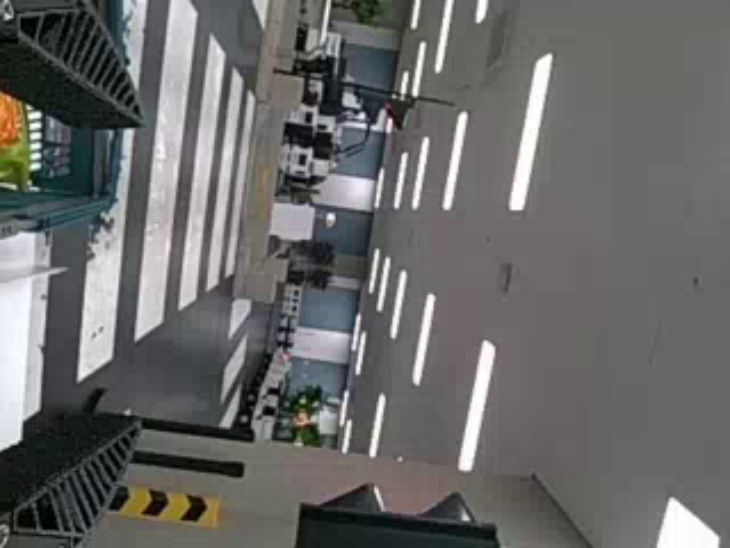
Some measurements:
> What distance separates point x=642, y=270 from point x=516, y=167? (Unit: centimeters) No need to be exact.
210 centimeters.
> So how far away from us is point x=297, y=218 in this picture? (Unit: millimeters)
8859 millimeters.
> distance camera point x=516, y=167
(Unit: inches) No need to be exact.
175 inches.
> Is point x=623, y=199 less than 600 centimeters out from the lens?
Yep.
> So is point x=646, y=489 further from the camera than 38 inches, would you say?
Yep.
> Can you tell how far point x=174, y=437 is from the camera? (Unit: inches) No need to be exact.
119 inches.
